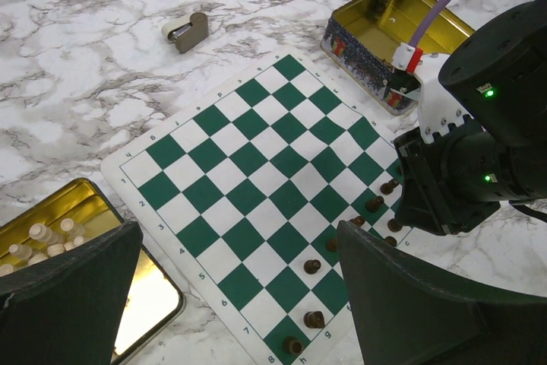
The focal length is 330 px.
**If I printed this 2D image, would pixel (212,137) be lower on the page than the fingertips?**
no

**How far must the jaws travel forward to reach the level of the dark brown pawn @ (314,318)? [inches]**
1.0 in

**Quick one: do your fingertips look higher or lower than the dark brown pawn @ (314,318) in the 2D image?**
higher

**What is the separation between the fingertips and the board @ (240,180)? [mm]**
261 mm

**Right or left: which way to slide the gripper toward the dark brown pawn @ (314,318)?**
right

